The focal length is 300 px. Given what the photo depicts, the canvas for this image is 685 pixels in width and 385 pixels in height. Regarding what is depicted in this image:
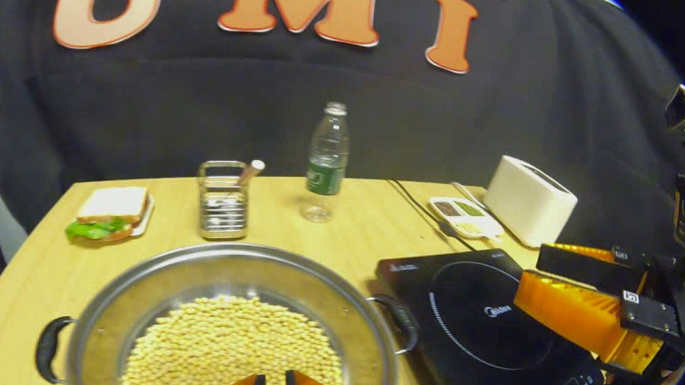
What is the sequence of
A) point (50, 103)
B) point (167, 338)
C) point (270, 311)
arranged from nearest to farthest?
point (167, 338), point (270, 311), point (50, 103)

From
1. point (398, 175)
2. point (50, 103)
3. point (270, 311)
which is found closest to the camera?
point (270, 311)

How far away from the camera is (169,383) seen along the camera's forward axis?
7.05 inches

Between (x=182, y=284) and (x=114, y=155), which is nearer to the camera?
(x=182, y=284)

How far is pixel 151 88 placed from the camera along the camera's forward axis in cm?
50.9

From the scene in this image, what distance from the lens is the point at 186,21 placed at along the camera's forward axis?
1.496 ft

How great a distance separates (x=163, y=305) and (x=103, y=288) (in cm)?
7.4

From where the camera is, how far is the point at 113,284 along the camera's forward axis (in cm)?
20.8

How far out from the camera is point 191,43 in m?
0.484

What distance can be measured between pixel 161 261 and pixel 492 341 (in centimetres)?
38.6

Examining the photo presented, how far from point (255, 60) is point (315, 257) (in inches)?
18.05

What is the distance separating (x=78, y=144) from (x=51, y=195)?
0.641 feet

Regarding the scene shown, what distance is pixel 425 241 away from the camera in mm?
539

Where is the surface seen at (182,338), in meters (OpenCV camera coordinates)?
(-0.155, 0.166, 0.232)

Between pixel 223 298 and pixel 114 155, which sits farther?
pixel 114 155

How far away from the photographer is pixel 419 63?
65.9 centimetres

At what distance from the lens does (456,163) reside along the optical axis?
87.2cm

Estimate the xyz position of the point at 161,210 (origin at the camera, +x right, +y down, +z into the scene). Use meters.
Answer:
(-0.323, 0.029, 0.464)

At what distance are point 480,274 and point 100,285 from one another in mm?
525

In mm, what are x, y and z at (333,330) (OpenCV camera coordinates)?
(-4, 165, 285)

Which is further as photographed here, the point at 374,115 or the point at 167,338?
the point at 374,115

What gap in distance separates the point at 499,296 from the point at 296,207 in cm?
39.9

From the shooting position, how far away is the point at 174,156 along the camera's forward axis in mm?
609
